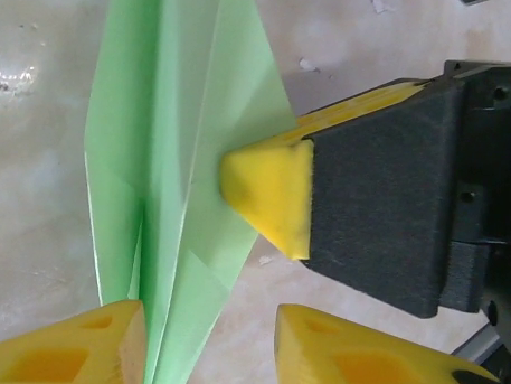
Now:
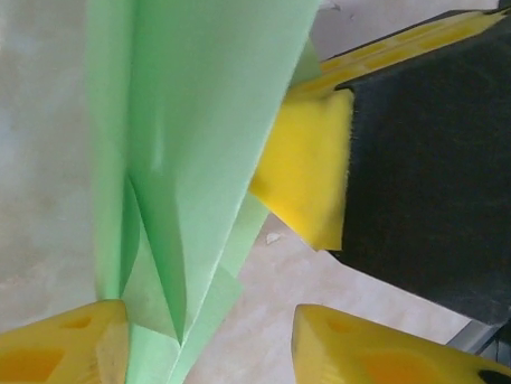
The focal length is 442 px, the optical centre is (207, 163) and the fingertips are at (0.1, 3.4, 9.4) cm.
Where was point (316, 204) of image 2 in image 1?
[290, 224]
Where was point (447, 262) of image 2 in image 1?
[387, 268]
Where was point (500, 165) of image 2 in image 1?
[419, 195]
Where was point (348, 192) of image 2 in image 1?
[312, 214]
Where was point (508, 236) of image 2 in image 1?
[429, 247]
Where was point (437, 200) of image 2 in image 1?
[377, 221]
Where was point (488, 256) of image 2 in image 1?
[416, 263]
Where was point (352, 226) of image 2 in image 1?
[316, 240]
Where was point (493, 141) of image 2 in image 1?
[412, 179]
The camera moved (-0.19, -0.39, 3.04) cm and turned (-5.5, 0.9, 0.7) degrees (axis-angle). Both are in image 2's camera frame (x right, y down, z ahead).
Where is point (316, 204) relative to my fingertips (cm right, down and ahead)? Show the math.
Match in image 1: (290, 224)
Lens distortion: small
With the camera's turn undone = (290, 224) rotated by (5.5, -0.9, -0.7) degrees = (283, 180)
Disparity in x = 283 - 316 = -33 px
Pixels from centre = 283 - 207 = 76 px
Depth = (focal length · move right - pixels from centre · move ahead) / disparity = (442 · (-0.19) - 76 · 3.04) / (-33) = (-83.98 - 231.04) / (-33) = -315.02 / (-33) = 9.5 cm
Right of the camera = (x - centre x) · depth / focal length = (316 - 207) · 9.5 / 442 = 2.3 cm
Down from the camera = (y - centre y) · depth / focal length = (204 - 163) · 9.5 / 442 = 0.9 cm
From the fingertips = (right, down, depth) - fingertips = (2.3, 0.9, 9.5) - (0.1, 3.4, 9.4) = (2.2, -2.5, 0.1) cm
Would the fingertips close on that exact spot? no
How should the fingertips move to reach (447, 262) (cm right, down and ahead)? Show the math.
Match in image 1: (387, 268)
Lens distortion: small
With the camera's turn undone = (387, 268) rotated by (5.5, -0.9, -0.7) degrees = (377, 221)
Disparity in x = 377 - 447 = -70 px
Pixels from centre = 377 - 207 = 170 px
Depth = (focal length · move right - pixels from centre · move ahead) / disparity = (442 · (-0.19) - 170 · 3.04) / (-70) = (-83.98 - 516.8) / (-70) = -600.78 / (-70) = 8.6 cm
Right of the camera = (x - centre x) · depth / focal length = (447 - 207) · 8.6 / 442 = 4.7 cm
Down from the camera = (y - centre y) · depth / focal length = (262 - 163) · 8.6 / 442 = 1.9 cm
From the fingertips = (right, down, depth) - fingertips = (4.7, 1.9, 8.6) - (0.1, 3.4, 9.4) = (4.6, -1.5, -0.8) cm
Would the fingertips close on that exact spot? maybe
